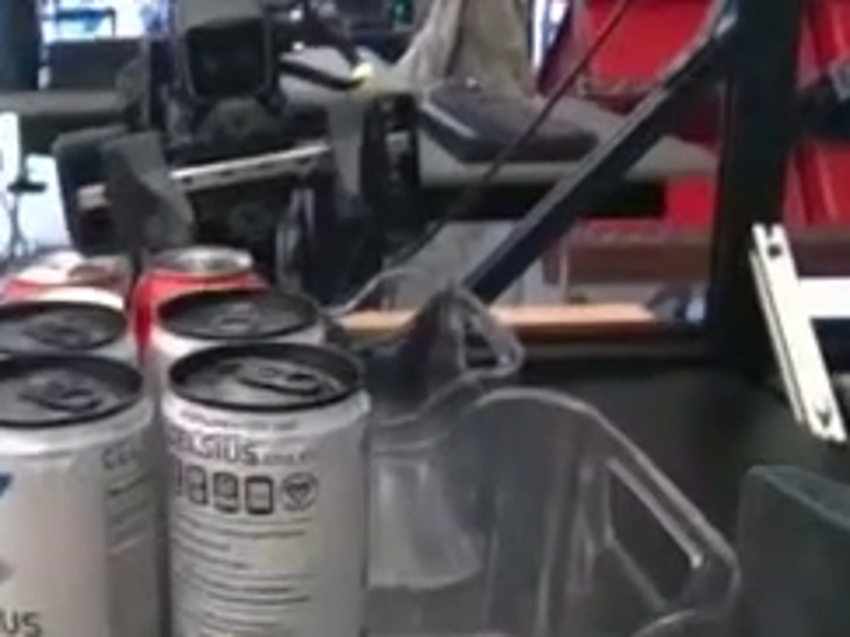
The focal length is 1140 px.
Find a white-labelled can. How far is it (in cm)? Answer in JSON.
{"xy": [267, 407], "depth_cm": 28.6}
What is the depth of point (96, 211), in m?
0.565
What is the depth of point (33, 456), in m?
0.279
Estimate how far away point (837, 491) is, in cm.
9.5
